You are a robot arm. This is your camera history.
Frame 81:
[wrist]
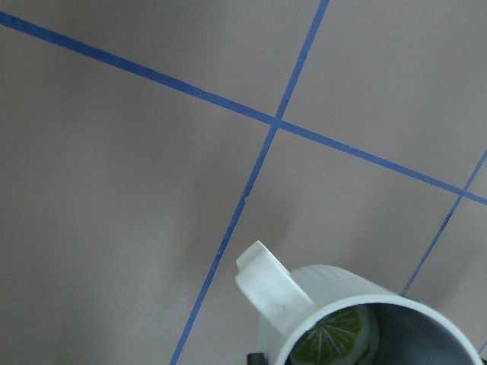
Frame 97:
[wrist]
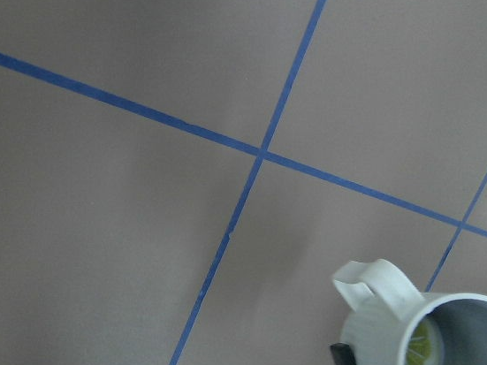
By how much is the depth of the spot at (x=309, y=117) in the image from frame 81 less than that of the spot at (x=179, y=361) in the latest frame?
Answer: 0.083 meters
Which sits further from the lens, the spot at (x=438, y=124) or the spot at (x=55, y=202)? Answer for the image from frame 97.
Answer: the spot at (x=438, y=124)
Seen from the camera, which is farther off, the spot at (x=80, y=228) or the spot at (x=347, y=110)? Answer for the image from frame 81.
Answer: the spot at (x=347, y=110)
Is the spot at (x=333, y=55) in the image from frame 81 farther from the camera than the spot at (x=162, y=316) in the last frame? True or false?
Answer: false
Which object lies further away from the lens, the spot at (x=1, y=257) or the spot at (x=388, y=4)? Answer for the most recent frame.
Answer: the spot at (x=388, y=4)
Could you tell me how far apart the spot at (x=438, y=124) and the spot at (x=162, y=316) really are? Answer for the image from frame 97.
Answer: 0.440 meters
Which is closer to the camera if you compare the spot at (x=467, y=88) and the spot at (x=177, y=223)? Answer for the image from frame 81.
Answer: the spot at (x=177, y=223)
